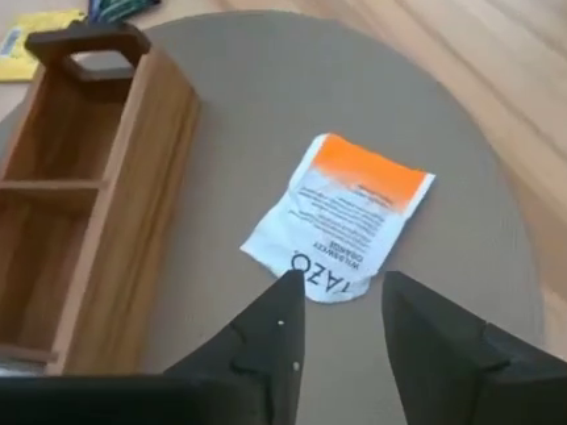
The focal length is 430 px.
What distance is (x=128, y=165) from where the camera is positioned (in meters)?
0.209

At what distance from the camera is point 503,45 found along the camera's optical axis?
0.736 ft

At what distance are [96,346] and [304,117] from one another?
0.156m

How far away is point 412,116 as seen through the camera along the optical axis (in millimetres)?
223

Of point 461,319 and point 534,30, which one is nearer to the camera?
point 461,319

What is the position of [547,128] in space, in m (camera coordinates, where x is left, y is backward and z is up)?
(-0.129, -0.200, 0.041)

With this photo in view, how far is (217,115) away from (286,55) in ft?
0.184

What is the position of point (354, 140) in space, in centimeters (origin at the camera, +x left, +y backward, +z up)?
(-3.8, -22.7, 3.9)

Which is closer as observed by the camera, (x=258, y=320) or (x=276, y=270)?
(x=258, y=320)

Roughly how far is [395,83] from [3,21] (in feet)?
1.120

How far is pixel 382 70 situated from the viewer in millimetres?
239

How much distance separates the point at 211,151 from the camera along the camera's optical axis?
252 mm

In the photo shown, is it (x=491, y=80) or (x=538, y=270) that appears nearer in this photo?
(x=538, y=270)

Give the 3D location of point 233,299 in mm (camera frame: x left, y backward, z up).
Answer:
(25, -214, -43)

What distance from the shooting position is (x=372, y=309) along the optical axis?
7.53 inches

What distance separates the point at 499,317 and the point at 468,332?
0.123 m

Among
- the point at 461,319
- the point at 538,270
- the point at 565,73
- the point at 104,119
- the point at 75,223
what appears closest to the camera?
the point at 461,319

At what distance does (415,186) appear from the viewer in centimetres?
20.2

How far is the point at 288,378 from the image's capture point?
72mm

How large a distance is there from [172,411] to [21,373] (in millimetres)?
184

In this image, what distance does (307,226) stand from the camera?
20.9 cm

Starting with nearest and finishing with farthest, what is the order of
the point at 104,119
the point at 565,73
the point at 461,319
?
the point at 461,319
the point at 565,73
the point at 104,119
